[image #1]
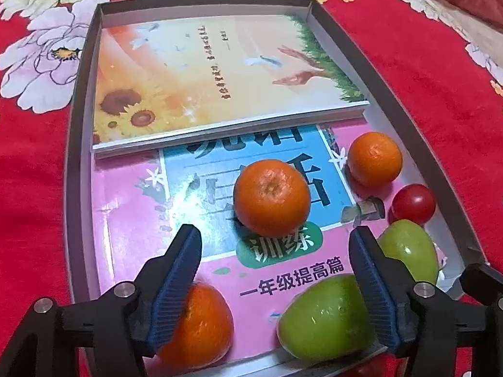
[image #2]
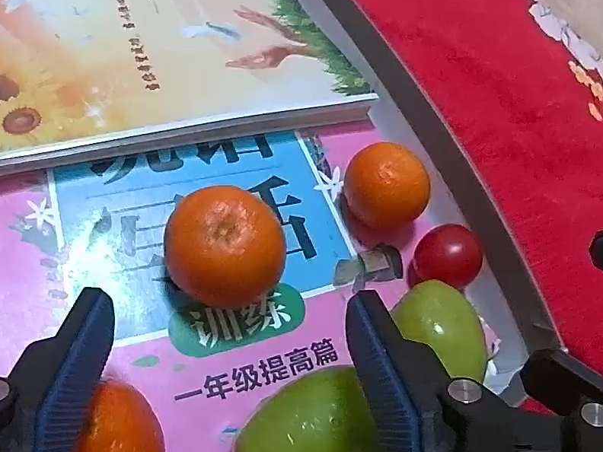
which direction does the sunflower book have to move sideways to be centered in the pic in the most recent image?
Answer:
right
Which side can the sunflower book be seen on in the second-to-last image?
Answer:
left
